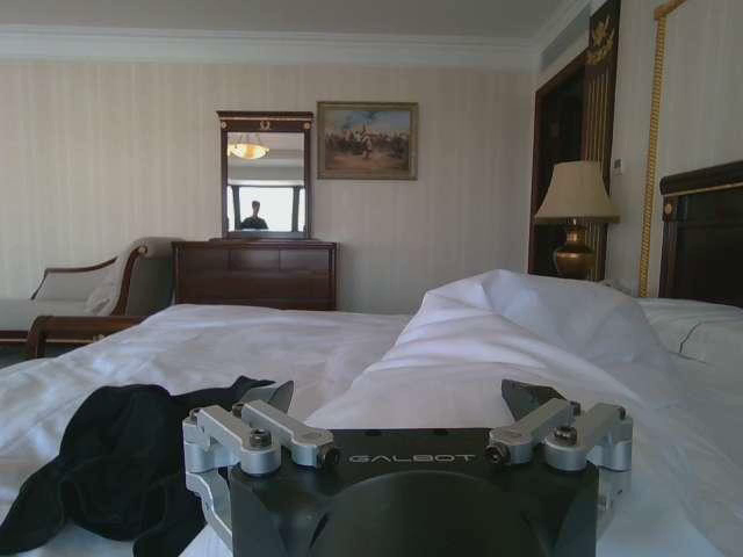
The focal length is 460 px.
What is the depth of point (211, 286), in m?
3.172
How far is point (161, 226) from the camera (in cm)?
359.8
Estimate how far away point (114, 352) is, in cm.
108.5
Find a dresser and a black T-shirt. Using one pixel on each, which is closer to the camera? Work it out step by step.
Dresser: pixel (269, 273), depth ~ 317.7 cm
Black T-shirt: pixel (257, 223), depth ~ 358.6 cm
Compare the depths: 317.7 < 358.6
Closer: dresser
